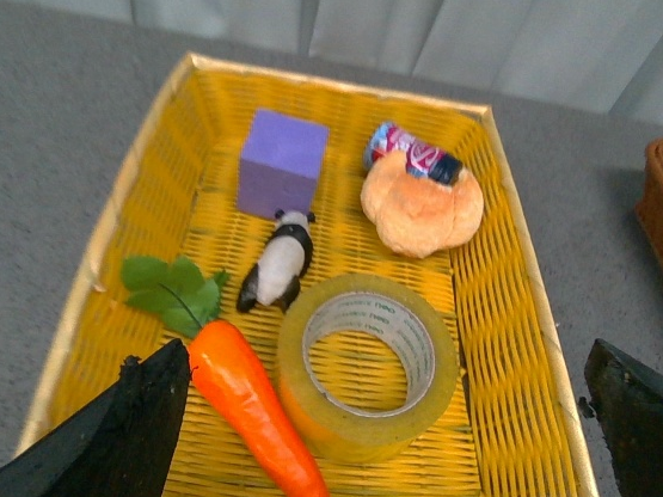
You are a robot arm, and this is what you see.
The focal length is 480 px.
When the yellow woven tray seen at (497, 477) is moved to the tape, does it go right or left in the photo?
[1] left
[2] right
-> 1
The tape wider than 0.23 m?
[1] Yes
[2] No
-> 2
Compared to the tape, which way vertically is the yellow woven tray seen at (497, 477) in the image, down or up?
[1] up
[2] down
-> 2
